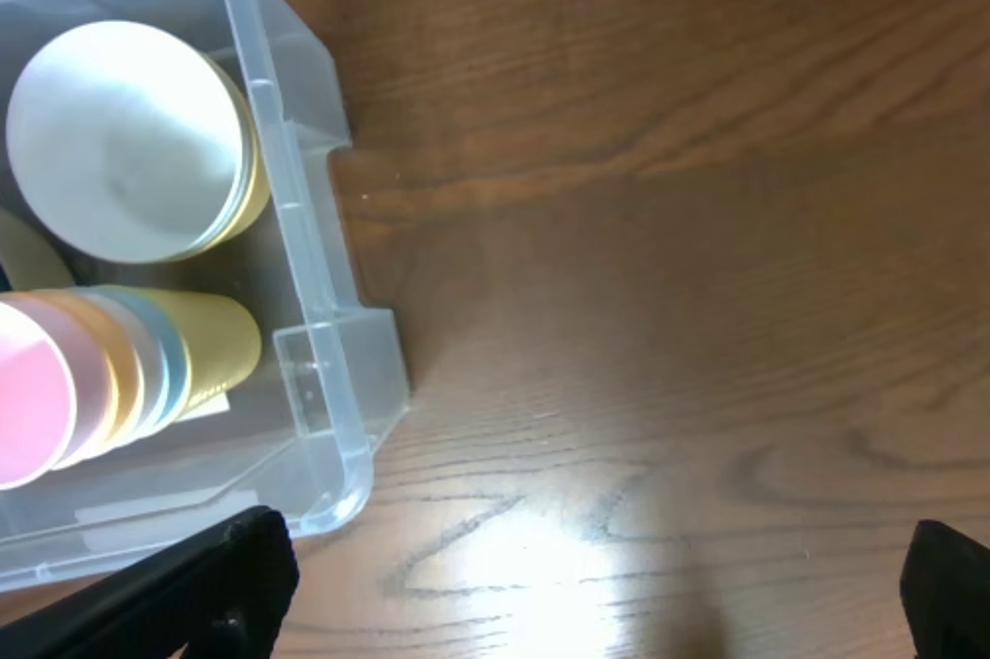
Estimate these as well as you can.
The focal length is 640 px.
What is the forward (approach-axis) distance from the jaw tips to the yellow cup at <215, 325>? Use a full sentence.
The gripper's remaining advance to be level with the yellow cup at <215, 325> is 9.5 in.
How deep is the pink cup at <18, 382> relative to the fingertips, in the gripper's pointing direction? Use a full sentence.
Projected onto the approach axis, the distance from the fingertips to the pink cup at <18, 382> comes to 5.4 in.
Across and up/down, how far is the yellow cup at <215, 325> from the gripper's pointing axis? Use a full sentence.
It's 8.0 in to the left and 2.7 in down in the gripper's frame.
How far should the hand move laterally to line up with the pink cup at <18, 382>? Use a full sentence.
The lateral move that lines the hand up with the pink cup at <18, 382> is 8.6 in to the left.
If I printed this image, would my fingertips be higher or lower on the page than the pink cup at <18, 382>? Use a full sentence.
In the image, the fingertips appear lower than the pink cup at <18, 382>.
